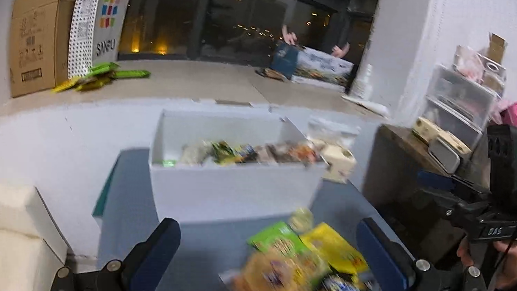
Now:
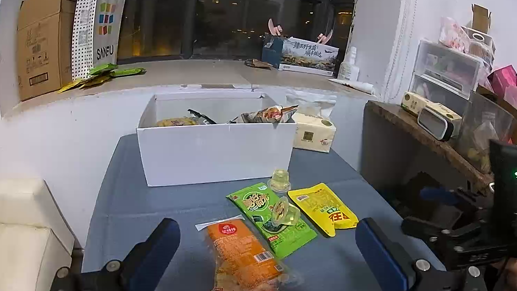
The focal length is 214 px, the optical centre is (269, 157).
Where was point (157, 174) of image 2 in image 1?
[171, 212]
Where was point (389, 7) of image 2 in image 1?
[411, 28]
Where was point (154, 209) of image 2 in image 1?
hidden
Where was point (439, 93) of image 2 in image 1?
[449, 121]
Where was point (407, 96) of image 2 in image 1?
[419, 122]
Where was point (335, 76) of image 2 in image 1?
[347, 92]
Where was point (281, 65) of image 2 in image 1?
[294, 77]
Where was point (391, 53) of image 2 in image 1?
[408, 77]
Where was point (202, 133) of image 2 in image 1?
[227, 174]
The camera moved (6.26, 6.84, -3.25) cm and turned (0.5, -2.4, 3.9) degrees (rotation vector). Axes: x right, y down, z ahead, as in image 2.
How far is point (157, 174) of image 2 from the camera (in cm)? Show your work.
In image 1: (171, 212)
Lens distortion: too large to triangulate
Depth: about 33.7 cm
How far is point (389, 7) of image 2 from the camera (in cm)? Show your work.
In image 1: (411, 28)
Lens distortion: too large to triangulate
Depth: about 60.5 cm
